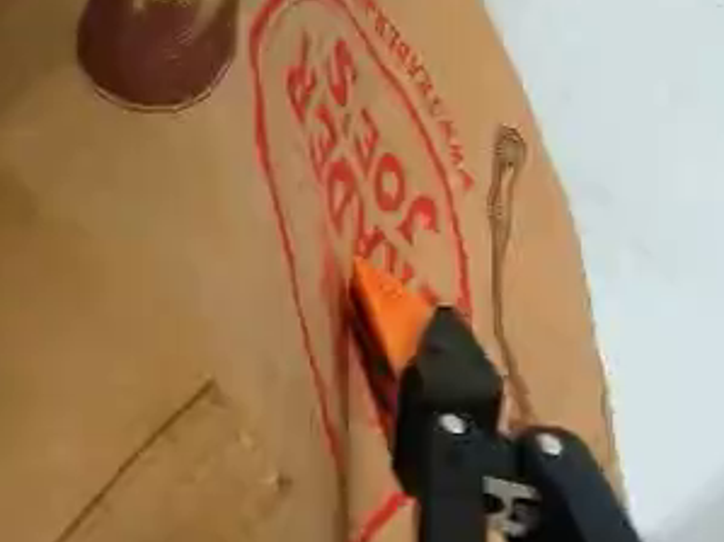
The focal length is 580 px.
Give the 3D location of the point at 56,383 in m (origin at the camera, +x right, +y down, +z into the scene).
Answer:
(-0.037, 0.014, 0.068)

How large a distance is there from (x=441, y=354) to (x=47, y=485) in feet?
0.33

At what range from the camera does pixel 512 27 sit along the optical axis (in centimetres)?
31.2

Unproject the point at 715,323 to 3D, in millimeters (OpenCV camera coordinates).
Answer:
(226, 30, 435)

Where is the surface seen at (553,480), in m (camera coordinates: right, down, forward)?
(0.037, 0.041, 0.132)

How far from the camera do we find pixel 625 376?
445mm

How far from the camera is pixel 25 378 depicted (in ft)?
0.22

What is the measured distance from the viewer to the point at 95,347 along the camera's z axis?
0.07 m

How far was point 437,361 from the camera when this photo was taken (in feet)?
0.48

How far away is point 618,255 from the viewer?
1.304 ft

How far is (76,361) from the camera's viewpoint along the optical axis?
0.07 m

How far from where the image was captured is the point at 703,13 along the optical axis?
0.32 m

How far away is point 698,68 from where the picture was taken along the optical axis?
0.34 metres
